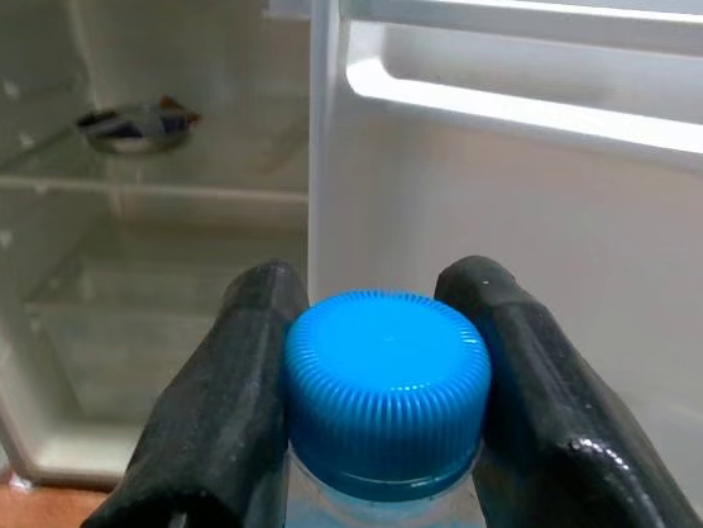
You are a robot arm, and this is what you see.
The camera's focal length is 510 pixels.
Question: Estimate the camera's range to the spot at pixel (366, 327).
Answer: 7.5 cm

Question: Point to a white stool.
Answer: I can't find the white stool in this picture.

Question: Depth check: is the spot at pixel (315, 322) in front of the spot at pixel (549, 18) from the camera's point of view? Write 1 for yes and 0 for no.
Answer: 1

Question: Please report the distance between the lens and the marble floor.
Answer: This photo doesn't show any marble floor.

